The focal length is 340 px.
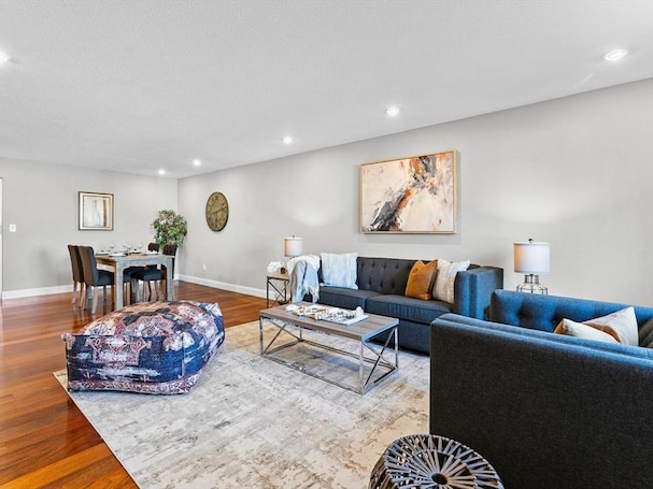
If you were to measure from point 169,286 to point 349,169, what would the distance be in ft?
11.1

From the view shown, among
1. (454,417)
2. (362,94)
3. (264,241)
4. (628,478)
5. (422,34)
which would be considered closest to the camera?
(628,478)

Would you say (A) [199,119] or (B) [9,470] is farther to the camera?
(A) [199,119]

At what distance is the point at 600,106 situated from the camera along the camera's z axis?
3.08 m

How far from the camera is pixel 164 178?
7809 mm

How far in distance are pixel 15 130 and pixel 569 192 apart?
6316mm

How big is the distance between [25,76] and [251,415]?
321cm

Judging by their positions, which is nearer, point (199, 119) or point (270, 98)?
point (270, 98)

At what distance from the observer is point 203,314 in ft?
9.70

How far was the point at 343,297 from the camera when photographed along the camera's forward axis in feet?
12.6

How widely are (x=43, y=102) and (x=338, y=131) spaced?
10.1ft

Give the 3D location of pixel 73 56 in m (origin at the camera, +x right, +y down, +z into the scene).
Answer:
(-1.83, -1.36, 2.44)

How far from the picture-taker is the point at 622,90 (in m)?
2.99

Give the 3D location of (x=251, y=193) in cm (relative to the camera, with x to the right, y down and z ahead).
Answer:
(-141, -94, 630)

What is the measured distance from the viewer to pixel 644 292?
2.91m

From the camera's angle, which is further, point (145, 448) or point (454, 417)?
point (145, 448)

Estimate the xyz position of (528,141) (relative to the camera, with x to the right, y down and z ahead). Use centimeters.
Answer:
(203, -104, 343)

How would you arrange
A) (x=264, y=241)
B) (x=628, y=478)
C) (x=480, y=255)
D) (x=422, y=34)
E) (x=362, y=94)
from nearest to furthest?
1. (x=628, y=478)
2. (x=422, y=34)
3. (x=362, y=94)
4. (x=480, y=255)
5. (x=264, y=241)

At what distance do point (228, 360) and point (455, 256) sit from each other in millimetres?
2687

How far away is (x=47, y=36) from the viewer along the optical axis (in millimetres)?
2179

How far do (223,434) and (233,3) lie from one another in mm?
2459

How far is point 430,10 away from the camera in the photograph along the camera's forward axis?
196 cm

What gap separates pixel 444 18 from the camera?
6.69ft
